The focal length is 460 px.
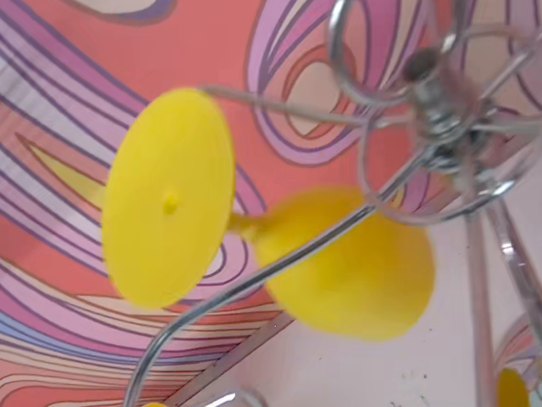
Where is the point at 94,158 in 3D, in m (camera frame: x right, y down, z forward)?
(-0.153, -0.033, 0.435)

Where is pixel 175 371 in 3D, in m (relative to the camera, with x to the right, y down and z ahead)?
(-0.129, 0.215, 0.617)

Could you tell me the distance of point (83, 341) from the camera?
21.76 inches

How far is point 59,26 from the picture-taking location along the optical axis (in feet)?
1.223

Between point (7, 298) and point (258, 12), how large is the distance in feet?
1.193

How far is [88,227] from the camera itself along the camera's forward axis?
0.470 metres

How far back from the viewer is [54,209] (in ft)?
1.488

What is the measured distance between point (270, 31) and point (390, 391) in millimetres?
323

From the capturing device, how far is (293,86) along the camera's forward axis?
0.434m

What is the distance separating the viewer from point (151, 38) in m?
0.389

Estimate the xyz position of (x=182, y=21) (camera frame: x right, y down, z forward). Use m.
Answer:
(-0.065, -0.125, 0.387)

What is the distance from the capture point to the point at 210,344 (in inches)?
23.77

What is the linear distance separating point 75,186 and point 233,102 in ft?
0.524

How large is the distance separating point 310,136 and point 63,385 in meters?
0.426

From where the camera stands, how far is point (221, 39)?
0.400 meters

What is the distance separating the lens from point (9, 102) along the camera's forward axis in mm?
394

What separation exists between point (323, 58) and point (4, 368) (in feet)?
1.575
